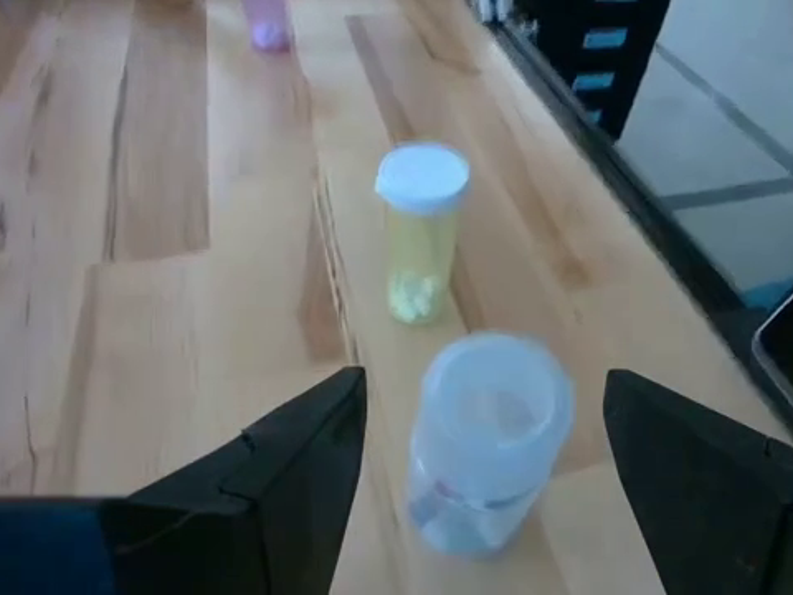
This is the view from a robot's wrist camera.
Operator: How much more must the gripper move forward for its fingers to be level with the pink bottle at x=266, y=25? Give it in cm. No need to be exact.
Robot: 25 centimetres
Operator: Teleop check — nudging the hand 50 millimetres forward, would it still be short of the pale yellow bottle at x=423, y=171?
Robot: yes
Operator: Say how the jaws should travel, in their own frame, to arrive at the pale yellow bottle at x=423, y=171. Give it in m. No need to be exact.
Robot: left by 0.02 metres, up by 0.04 metres and forward by 0.06 metres
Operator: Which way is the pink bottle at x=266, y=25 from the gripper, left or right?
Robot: left
